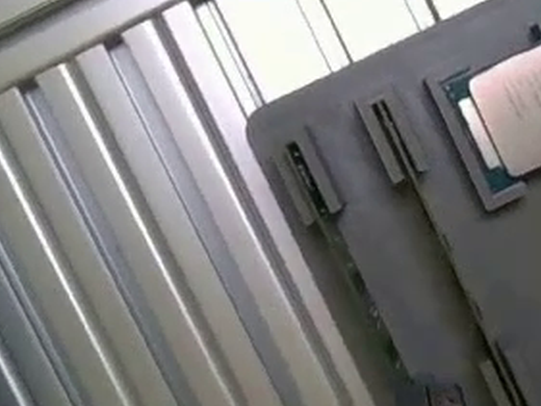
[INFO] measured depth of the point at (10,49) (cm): 33
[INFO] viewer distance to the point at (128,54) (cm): 33
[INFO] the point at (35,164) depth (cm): 33
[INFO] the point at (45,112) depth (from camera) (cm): 33
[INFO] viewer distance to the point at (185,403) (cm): 32
